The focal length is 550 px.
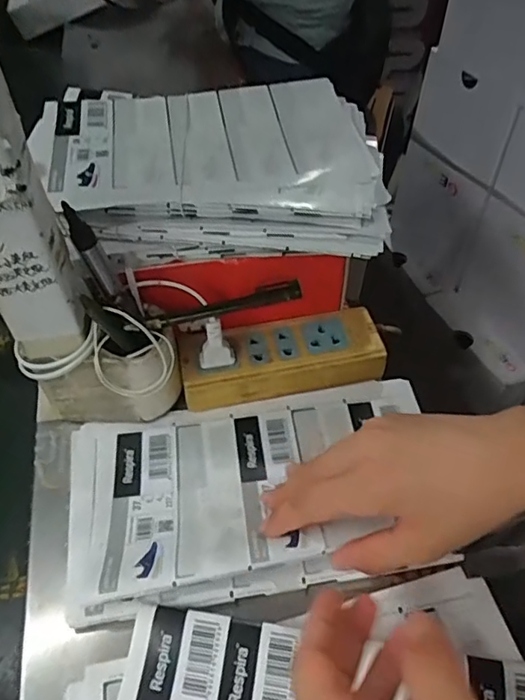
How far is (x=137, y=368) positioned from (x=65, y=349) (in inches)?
1.91

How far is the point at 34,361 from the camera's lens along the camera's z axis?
36.8 cm

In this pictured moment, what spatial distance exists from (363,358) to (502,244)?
1.120 feet

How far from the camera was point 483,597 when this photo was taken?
1.070ft

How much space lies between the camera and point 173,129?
1.443 feet

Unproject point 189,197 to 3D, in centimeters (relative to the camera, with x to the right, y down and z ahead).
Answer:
(-5.1, -10.6, 38.3)

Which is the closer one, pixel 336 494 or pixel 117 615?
pixel 336 494

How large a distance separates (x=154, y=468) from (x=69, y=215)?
17.9cm

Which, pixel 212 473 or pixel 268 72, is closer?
pixel 212 473

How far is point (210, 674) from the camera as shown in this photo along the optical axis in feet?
0.982

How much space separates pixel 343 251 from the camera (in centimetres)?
37.0

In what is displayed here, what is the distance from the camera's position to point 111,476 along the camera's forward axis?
38.2cm

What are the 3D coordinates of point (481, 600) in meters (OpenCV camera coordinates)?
(0.129, 0.148, 0.325)

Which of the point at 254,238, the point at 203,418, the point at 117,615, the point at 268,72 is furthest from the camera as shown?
the point at 268,72

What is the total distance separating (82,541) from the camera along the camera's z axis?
0.340m

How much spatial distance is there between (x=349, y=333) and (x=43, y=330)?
0.726 ft

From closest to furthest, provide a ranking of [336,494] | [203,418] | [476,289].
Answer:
[336,494]
[203,418]
[476,289]

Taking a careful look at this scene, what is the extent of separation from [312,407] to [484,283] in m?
0.401

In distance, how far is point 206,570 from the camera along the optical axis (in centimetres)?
31.5

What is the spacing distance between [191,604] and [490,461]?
0.615 feet

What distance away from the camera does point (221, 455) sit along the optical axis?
1.288ft

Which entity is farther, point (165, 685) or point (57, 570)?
point (57, 570)

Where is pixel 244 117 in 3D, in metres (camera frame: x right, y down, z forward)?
(-0.014, -0.186, 0.442)
